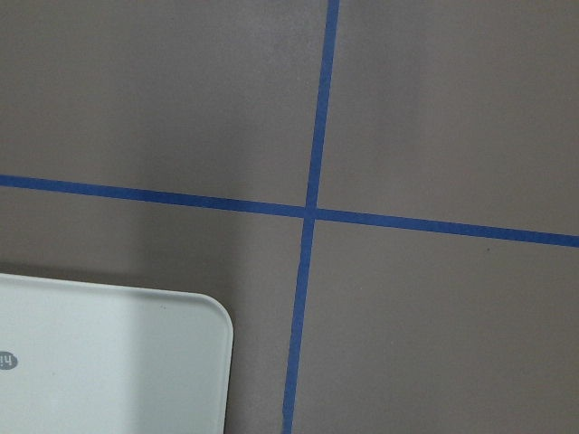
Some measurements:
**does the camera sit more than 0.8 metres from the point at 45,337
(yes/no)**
no

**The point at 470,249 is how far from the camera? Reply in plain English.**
The camera sees the point at 470,249 at a depth of 0.377 metres.

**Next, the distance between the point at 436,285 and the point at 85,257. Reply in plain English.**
The segment joining the point at 436,285 and the point at 85,257 has a length of 0.316 metres.

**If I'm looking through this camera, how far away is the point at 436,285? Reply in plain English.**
The range from the camera to the point at 436,285 is 0.377 metres.

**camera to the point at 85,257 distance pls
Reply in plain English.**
The distance between the lens and the point at 85,257 is 0.372 metres.

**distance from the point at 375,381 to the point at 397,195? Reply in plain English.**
The distance of the point at 375,381 from the point at 397,195 is about 0.169 metres.

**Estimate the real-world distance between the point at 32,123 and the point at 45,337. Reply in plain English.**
The straight-line distance between the point at 32,123 and the point at 45,337 is 0.191 metres.

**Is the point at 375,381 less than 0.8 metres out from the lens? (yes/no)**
yes

